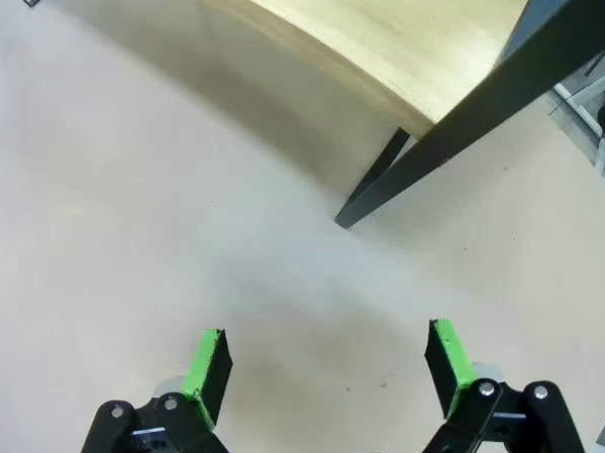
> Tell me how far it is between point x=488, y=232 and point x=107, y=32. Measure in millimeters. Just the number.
378
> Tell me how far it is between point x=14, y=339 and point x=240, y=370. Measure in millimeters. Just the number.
195
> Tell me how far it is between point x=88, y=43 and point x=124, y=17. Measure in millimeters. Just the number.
41
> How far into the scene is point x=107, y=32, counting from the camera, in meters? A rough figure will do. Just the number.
0.27
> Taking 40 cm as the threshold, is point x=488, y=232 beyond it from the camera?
No.
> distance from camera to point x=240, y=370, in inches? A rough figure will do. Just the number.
9
